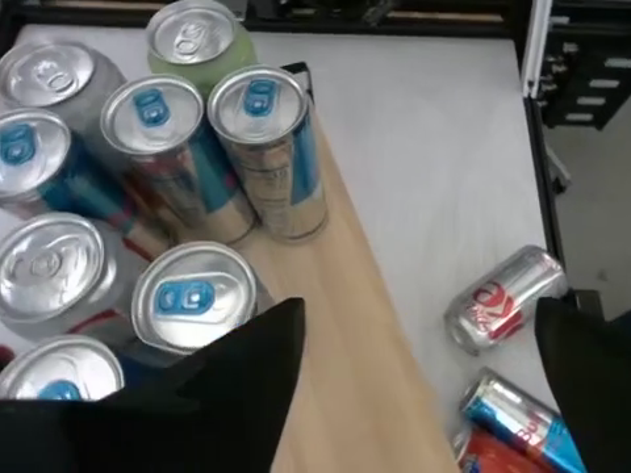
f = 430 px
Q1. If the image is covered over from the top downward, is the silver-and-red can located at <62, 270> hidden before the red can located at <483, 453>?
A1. Yes.

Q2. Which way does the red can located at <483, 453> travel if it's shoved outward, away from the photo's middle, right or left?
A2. Right.

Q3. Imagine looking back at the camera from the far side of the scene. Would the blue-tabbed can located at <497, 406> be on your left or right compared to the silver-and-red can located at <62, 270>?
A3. Left.

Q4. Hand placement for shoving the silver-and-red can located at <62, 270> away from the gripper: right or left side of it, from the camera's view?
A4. Right.

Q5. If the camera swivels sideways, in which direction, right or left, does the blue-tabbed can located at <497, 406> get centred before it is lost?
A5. Right.

